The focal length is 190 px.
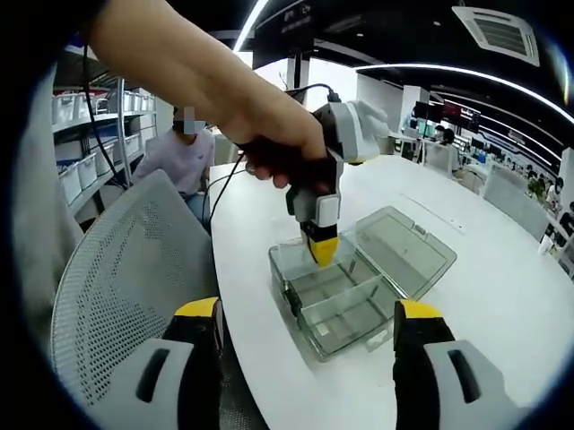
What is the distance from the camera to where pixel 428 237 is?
25.5 cm

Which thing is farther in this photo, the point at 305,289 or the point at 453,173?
the point at 453,173

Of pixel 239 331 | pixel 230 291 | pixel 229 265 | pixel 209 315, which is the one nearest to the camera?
pixel 209 315

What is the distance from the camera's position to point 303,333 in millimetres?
189

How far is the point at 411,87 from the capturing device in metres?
3.55

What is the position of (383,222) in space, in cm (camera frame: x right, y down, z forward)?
(14.3, 0.8, 31.2)

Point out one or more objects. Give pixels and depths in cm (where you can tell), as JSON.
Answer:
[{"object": "box", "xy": [344, 300], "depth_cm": 20.5}, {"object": "tabletop", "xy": [502, 296]}]

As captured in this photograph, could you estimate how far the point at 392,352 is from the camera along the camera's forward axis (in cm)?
16.7

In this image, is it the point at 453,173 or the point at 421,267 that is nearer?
the point at 421,267

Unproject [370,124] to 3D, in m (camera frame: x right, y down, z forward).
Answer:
(0.070, -0.095, 0.167)

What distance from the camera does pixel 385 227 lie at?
302 millimetres

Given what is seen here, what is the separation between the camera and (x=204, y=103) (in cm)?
11.8

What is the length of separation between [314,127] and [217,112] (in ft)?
0.28

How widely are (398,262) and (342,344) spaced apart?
0.457 ft

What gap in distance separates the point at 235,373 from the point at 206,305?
136 mm

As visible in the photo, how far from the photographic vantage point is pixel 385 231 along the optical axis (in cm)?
29.6

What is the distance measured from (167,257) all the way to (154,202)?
0.09 m

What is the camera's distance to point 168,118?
7.095 feet
